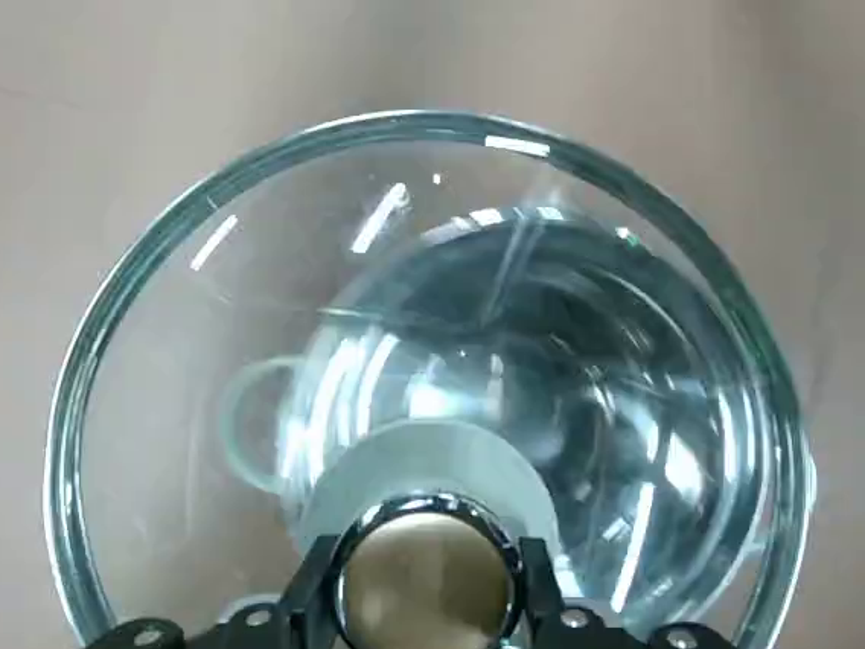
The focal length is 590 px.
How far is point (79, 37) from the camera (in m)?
0.39
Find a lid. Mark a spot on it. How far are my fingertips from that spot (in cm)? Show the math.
Where the fingertips would meet: at (434, 565), depth ≈ 15.6 cm
Lid: at (430, 270), depth ≈ 24.3 cm
Ahead = object depth - fingertip depth = 24.3 - 15.6 = 8.7 cm
Right of the fingertips ≈ -0.6 cm
Down from the fingertips ≈ -9.3 cm
Total distance = sqrt(ahead^2 + right^2 + down^2) = sqrt(8.7^2 + (-0.6)^2 + (-9.3)^2) = 12.7 cm
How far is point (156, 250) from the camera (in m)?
0.19
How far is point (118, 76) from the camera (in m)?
0.39
